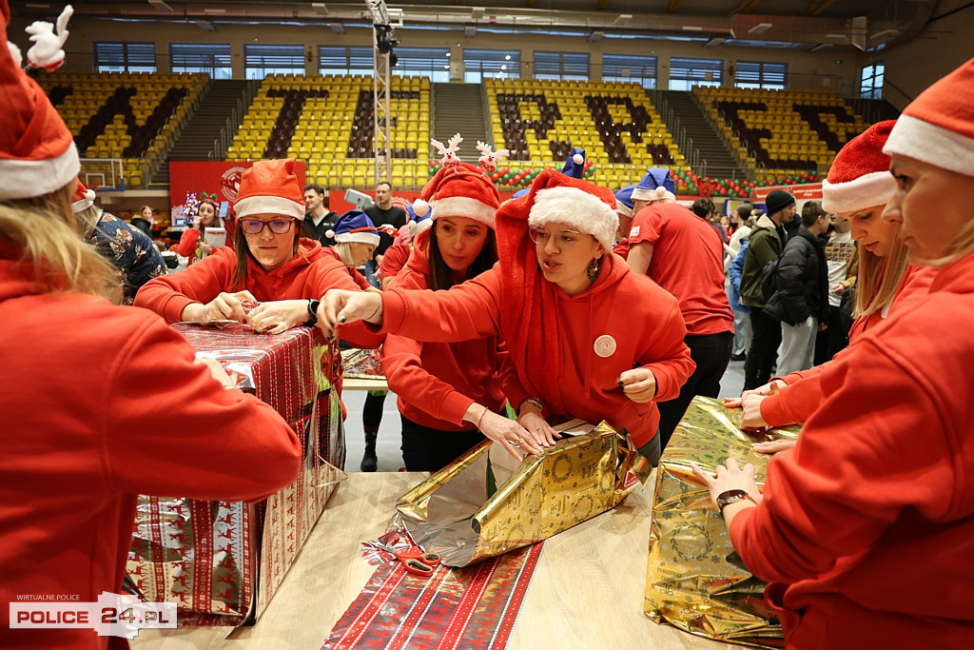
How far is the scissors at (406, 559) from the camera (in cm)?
154.2
